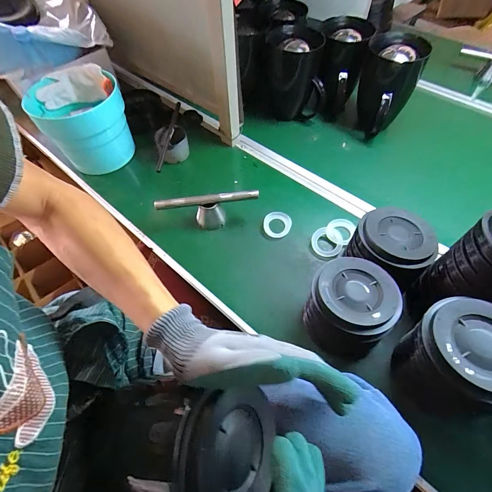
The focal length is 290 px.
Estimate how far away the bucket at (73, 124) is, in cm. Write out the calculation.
Opposite edges: (54, 77), (77, 170)
Actual span ≈ 22.3 cm
Span in the image = √((77 − 54)² + (170 − 77)²) = 96 px
Distance from the camera = focal length × actual span / span in the image = 290 × 22.3 / 96 = 67.4 cm
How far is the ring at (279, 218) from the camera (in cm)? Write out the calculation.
Opposite edges: (262, 225), (292, 225)
Actual span ≈ 6.1 cm
Span in the image = 292 − 262 = 30 px
Distance from the camera = focal length × actual span / span in the image = 290 × 6.1 / 30 = 59.0 cm
